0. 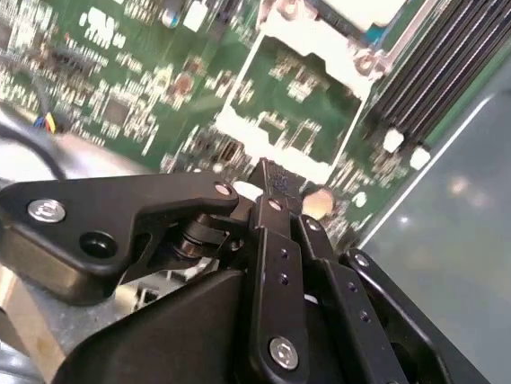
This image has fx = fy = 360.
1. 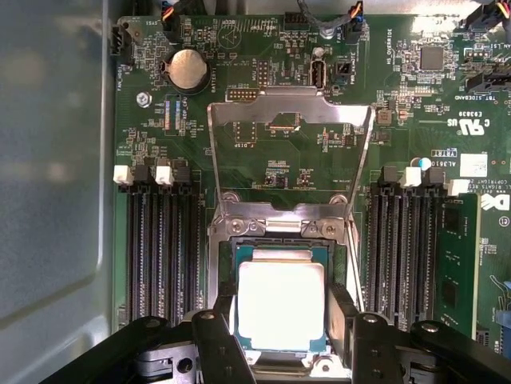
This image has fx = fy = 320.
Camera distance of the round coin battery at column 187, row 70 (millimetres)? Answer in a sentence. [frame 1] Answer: The z-distance from the camera to the round coin battery at column 187, row 70 is 158 millimetres.
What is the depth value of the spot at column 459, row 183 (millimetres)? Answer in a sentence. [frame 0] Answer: The depth at the spot at column 459, row 183 is 182 millimetres.
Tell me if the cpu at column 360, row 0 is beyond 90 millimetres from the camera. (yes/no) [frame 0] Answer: Yes
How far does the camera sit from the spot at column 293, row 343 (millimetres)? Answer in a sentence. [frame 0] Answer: The spot at column 293, row 343 sits 66 millimetres from the camera.
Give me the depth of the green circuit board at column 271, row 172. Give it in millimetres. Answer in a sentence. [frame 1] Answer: The distance from the camera to the green circuit board at column 271, row 172 is 162 millimetres.
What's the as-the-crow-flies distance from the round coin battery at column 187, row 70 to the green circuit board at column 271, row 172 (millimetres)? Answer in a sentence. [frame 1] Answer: The vector from the round coin battery at column 187, row 70 to the green circuit board at column 271, row 172 has a length of 67 millimetres.
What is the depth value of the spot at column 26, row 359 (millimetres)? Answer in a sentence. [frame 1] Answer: The range from the camera to the spot at column 26, row 359 is 116 millimetres.
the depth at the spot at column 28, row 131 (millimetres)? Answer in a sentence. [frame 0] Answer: The spot at column 28, row 131 is at a depth of 194 millimetres.
